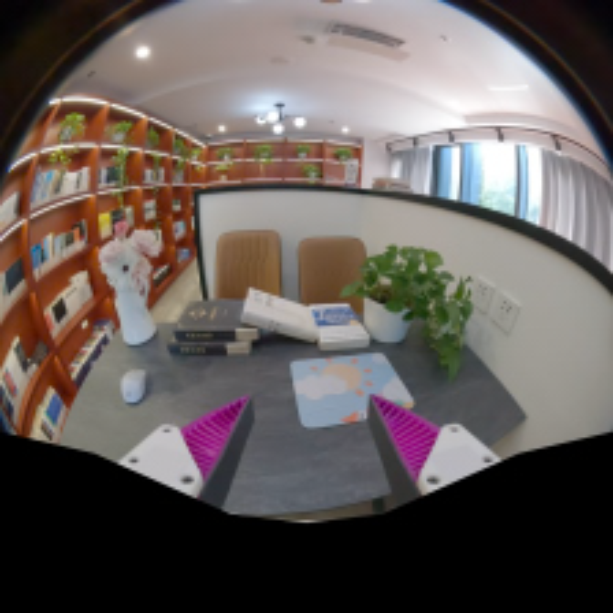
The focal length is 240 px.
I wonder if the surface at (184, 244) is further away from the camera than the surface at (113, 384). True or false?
True

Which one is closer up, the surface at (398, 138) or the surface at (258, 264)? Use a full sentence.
Out of the surface at (398, 138) and the surface at (258, 264), closest to the camera is the surface at (258, 264).

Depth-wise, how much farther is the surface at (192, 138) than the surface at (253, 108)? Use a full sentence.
The depth of the surface at (192, 138) exceeds that of the surface at (253, 108) by 0.5 meters.

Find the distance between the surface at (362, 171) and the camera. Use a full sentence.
The distance between the lens and the surface at (362, 171) is 4.1 meters.

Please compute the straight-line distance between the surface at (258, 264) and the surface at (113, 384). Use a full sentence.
The surface at (113, 384) lies at a distance from the surface at (258, 264) of about 1.2 meters.

